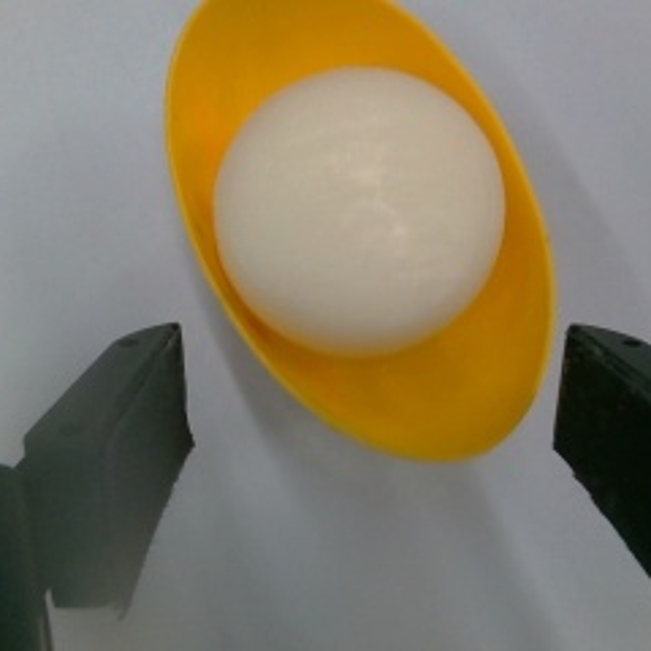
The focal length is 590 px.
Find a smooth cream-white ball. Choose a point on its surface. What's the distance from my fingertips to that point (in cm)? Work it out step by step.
Where the fingertips would meet: pixel (368, 359), depth ≈ 11.2 cm
Smooth cream-white ball: pixel (359, 202), depth ≈ 12.1 cm
Ahead = object depth − fingertip depth = 12.1 − 11.2 = 0.9 cm
Right of the fingertips ≈ -0.1 cm
Down from the fingertips ≈ -3.2 cm
Distance = √(ahead² + right² + down²) = √(0.9² + (-0.1)² + (-3.2)²) = 3.3 cm
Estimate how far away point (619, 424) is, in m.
0.083
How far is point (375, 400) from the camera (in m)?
0.139
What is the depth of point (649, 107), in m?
0.190
